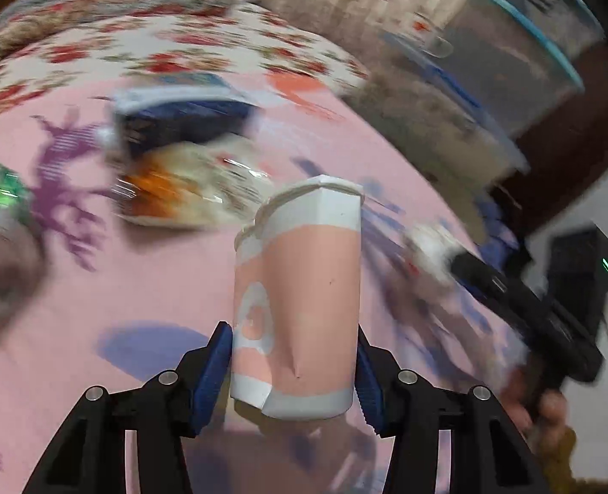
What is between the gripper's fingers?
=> A crumpled paper cup.
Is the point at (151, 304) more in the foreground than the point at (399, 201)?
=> yes
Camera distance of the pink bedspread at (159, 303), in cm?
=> 12.6 centimetres
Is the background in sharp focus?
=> No, it's blurry.
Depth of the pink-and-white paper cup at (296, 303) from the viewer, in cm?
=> 8.2 centimetres
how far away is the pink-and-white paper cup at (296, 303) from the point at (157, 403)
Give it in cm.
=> 5.4 centimetres
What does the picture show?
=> A black gripper is around a dented pink-and-white paper cup above a pink patterned cloth, with blurry packets and other items behind it.
